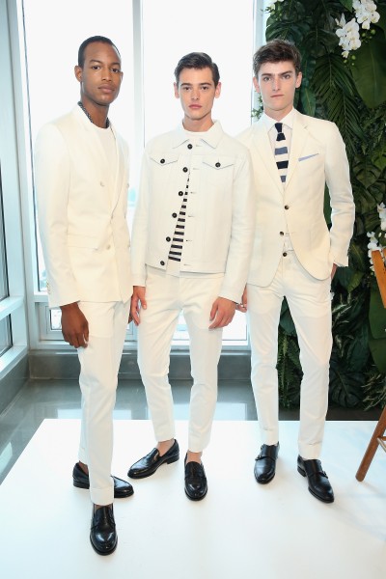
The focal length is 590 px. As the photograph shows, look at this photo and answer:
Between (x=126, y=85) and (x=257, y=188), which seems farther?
(x=126, y=85)

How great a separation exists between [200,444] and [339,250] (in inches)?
41.2

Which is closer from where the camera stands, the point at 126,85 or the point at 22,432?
the point at 22,432

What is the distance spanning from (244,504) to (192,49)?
305cm

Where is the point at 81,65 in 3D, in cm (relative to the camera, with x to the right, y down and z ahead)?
(-39, -79, 208)

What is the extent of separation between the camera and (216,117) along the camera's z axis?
166 inches

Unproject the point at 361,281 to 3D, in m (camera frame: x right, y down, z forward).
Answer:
(1.02, -0.05, 3.58)

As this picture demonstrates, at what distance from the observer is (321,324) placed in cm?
252

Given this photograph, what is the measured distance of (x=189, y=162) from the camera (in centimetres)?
238

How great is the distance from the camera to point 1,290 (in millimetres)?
4105

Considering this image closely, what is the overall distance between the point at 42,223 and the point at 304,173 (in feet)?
3.59

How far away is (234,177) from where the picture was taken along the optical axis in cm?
235

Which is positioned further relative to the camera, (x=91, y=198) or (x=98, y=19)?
(x=98, y=19)

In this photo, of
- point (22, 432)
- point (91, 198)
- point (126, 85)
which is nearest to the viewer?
point (91, 198)

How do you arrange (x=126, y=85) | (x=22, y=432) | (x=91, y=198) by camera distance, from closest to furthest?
(x=91, y=198) < (x=22, y=432) < (x=126, y=85)

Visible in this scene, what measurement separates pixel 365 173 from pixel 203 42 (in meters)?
1.54

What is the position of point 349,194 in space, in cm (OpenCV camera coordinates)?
(69, -42, 259)

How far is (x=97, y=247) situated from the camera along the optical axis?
6.98 ft

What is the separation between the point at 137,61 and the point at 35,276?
5.49 feet

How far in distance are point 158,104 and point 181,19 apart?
0.58m

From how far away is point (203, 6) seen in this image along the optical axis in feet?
13.2

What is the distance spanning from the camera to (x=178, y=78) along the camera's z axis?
2.28 meters

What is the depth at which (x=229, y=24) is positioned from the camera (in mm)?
4031
